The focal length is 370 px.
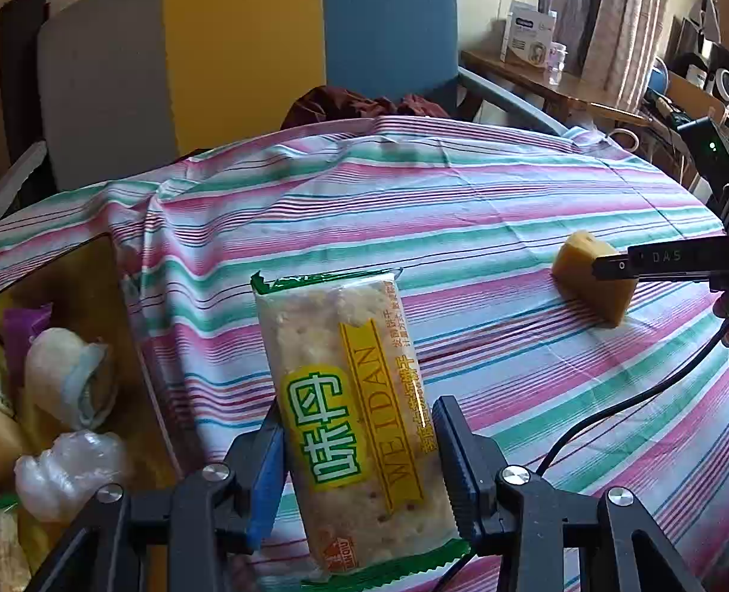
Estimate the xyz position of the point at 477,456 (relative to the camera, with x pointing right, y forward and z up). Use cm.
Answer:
(3.0, 8.6, -4.2)

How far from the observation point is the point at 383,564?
90mm

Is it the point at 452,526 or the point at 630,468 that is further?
the point at 630,468

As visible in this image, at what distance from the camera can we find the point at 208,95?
71.3cm

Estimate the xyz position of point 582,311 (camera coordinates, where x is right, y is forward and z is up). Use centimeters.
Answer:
(18.3, 26.9, -1.2)

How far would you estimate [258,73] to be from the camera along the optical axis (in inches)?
28.34

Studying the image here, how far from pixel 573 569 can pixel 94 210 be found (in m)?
0.517

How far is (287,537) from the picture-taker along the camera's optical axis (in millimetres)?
140

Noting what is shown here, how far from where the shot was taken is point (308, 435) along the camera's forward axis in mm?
100

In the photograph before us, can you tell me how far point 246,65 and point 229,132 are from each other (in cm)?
17.2

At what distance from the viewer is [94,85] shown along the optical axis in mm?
589

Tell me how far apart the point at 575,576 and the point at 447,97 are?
1037 mm

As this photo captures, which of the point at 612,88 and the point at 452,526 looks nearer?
the point at 452,526

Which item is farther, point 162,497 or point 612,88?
point 612,88

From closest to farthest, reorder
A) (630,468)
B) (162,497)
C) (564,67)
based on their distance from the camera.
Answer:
1. (162,497)
2. (630,468)
3. (564,67)

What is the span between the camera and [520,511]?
65 mm

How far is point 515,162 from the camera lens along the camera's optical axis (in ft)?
1.465

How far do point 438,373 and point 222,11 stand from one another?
877mm

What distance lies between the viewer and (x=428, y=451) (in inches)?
4.05

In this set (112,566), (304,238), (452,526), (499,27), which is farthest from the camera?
(499,27)

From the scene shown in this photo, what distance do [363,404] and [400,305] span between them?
3.5 cm

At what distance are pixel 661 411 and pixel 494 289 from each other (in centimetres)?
17.1

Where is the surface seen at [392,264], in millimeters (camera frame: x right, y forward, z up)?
(22, 289, 25)
